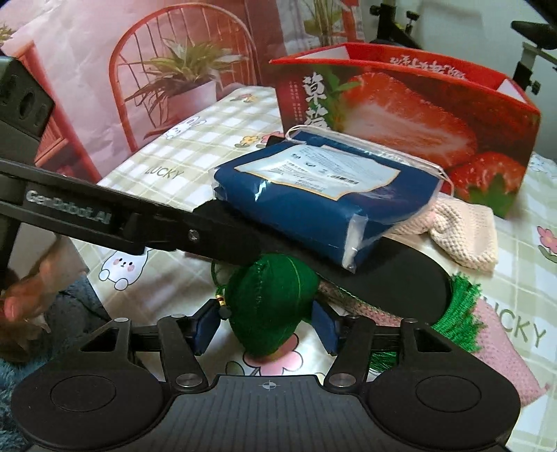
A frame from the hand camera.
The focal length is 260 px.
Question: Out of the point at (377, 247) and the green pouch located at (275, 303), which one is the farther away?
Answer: The farther one is the point at (377, 247).

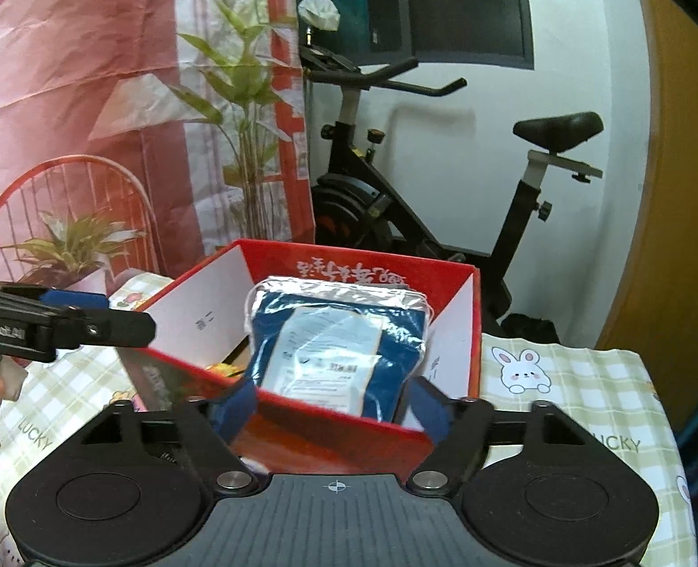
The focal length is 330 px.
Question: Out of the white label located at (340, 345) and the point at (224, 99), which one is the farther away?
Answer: The farther one is the point at (224, 99).

